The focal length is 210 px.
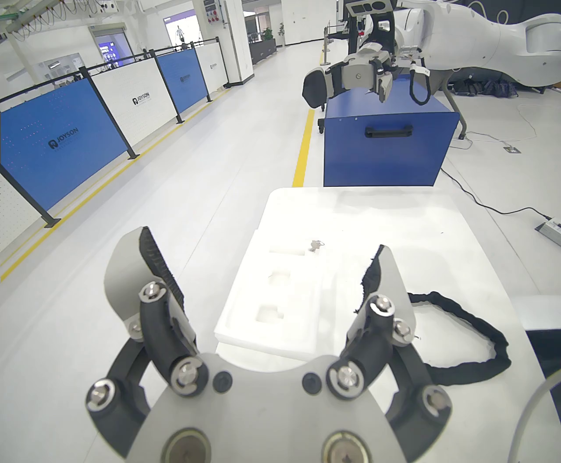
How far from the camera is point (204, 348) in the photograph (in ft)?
3.34

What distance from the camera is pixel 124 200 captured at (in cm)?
218.8

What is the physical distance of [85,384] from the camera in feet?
3.11

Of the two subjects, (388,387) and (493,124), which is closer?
(388,387)

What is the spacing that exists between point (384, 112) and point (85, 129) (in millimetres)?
3195

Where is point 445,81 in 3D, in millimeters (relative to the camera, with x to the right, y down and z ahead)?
(1605, -1387, 1743)

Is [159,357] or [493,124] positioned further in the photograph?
[493,124]

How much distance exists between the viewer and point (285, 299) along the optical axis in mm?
452

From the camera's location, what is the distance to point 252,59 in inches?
241.41

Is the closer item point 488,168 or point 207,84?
point 488,168

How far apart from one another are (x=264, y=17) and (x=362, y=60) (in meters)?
8.32

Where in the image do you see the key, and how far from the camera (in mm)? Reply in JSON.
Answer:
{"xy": [315, 246], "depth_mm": 537}

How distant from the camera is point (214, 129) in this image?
10.921ft

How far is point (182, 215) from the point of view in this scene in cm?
182.9

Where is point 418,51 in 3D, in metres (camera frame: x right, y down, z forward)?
(0.290, -0.354, 0.372)

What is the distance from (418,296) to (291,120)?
3150 mm

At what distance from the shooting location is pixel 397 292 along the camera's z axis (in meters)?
0.09

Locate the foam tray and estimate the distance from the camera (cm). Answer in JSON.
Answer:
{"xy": [280, 303], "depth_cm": 44.8}

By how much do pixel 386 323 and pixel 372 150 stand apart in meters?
0.79

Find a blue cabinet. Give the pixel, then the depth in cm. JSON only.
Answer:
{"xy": [385, 140], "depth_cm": 68.8}
